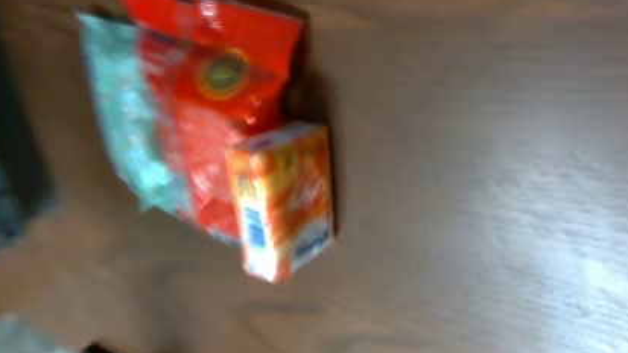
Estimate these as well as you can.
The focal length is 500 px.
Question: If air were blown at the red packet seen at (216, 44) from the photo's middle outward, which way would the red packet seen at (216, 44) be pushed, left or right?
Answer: left

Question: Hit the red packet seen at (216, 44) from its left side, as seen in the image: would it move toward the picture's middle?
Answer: yes

